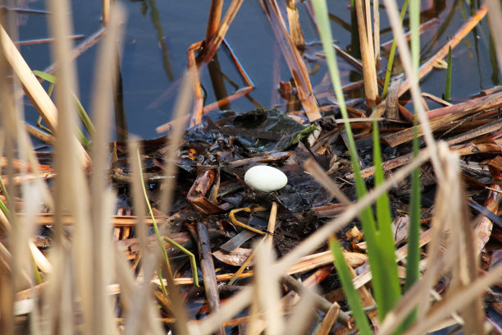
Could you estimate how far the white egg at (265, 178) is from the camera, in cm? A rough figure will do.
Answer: The camera is separated from the white egg at (265, 178) by 105 cm.
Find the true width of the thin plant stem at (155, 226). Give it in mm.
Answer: Side to side, the width of the thin plant stem at (155, 226) is about 4 mm.
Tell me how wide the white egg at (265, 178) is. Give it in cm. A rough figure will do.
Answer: The breadth of the white egg at (265, 178) is about 4 cm.
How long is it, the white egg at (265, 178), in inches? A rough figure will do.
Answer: Physically, the white egg at (265, 178) is about 3 in in length.
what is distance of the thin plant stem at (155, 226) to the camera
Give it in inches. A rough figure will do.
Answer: From the viewpoint of this photo, the thin plant stem at (155, 226) is 32 in away.
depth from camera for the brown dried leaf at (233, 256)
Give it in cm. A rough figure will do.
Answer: The brown dried leaf at (233, 256) has a depth from the camera of 97 cm.
